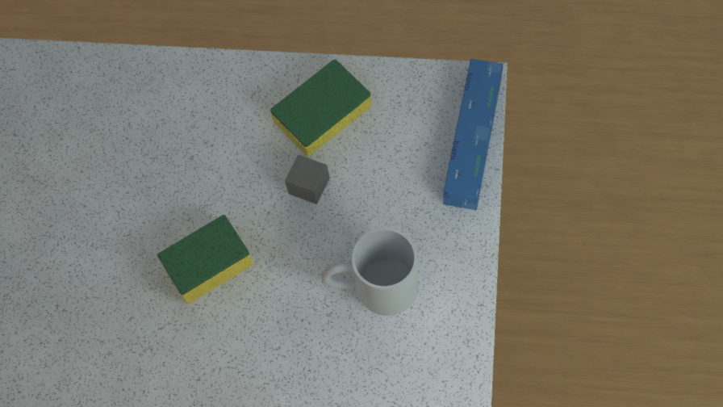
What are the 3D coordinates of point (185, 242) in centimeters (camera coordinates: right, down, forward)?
(-19.8, 4.4, 123.6)

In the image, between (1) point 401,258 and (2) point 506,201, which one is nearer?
(1) point 401,258

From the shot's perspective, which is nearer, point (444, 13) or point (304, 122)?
point (304, 122)

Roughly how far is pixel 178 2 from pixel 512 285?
991 mm

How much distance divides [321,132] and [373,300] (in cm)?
22.3

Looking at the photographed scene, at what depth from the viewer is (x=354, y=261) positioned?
1158mm

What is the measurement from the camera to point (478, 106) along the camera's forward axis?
1.29 m

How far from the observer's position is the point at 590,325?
2.10 m

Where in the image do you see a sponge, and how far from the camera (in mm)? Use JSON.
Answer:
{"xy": [206, 259], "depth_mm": 1226}

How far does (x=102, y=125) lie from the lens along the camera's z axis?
4.423 ft

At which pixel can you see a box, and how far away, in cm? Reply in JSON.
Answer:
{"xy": [473, 134], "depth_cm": 127.2}

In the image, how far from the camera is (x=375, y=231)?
1.17m

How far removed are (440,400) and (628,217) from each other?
1113 mm

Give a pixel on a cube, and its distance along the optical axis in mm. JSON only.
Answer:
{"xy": [307, 179], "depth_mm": 1260}

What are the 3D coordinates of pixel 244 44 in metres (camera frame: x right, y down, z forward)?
(-0.258, -0.351, 2.407)

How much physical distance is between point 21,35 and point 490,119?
4.964 feet

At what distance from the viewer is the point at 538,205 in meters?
2.21

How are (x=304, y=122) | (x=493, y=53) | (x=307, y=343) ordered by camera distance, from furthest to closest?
(x=493, y=53)
(x=304, y=122)
(x=307, y=343)

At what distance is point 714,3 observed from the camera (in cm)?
237.5

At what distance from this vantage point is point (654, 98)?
2.29 m
